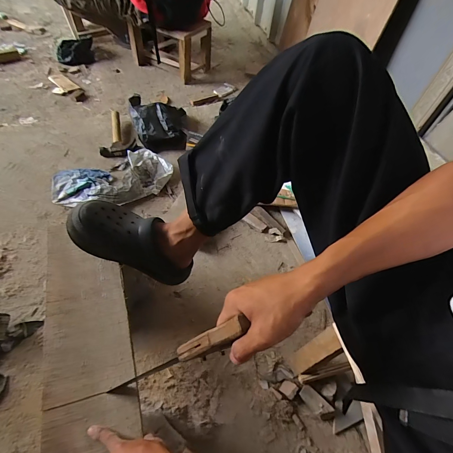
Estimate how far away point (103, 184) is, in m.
0.872
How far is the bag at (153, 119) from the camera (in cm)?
104.7
